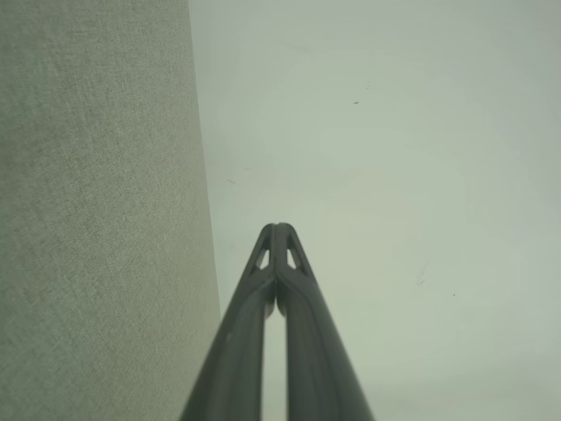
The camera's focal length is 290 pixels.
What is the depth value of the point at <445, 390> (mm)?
Approximately 833 millimetres.
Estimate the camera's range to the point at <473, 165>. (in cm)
Approximately 53.5 centimetres.
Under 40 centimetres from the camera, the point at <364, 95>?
Nope.
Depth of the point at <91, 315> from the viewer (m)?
Approximately 0.146 metres.
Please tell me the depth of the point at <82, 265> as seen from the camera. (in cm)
Approximately 13.6 centimetres.
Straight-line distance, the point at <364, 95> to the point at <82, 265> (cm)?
Approximately 48.4 centimetres.
